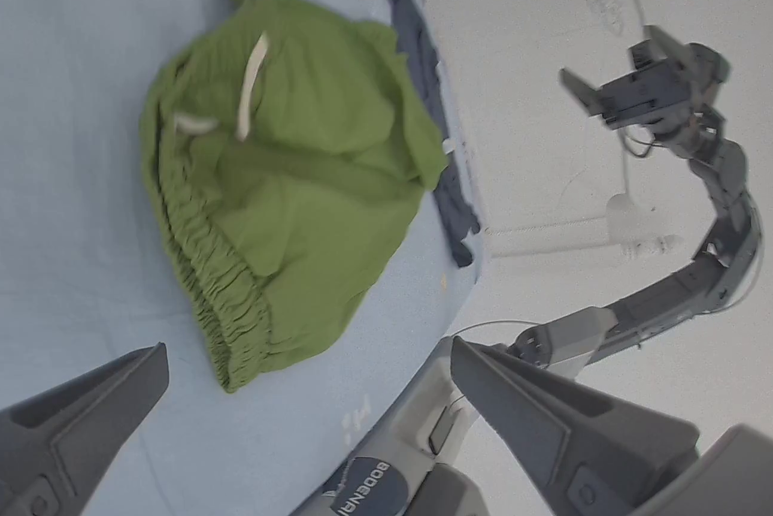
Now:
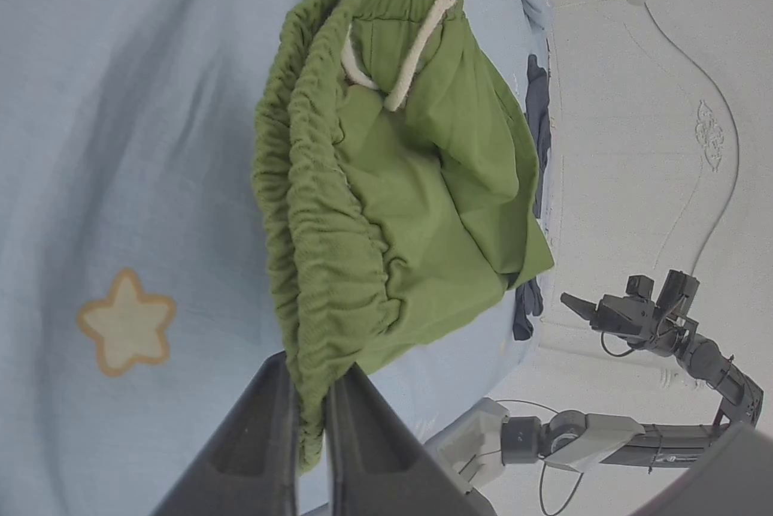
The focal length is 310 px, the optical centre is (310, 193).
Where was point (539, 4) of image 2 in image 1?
out of view
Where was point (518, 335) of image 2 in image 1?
[460, 263]
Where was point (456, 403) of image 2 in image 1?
[400, 373]
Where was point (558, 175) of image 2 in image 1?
[459, 87]
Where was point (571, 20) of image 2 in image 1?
out of view
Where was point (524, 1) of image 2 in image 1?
out of view
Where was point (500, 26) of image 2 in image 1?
out of view
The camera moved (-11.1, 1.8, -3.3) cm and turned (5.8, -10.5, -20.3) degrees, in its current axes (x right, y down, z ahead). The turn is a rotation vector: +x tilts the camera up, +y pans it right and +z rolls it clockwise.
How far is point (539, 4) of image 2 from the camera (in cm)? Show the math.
In image 1: out of view, so can't triangulate
Depth by eye ≈ 63.9 cm
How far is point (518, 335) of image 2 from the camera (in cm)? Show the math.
In image 1: (460, 263)
Lens distortion: too large to triangulate
Depth by eye ≈ 53.2 cm
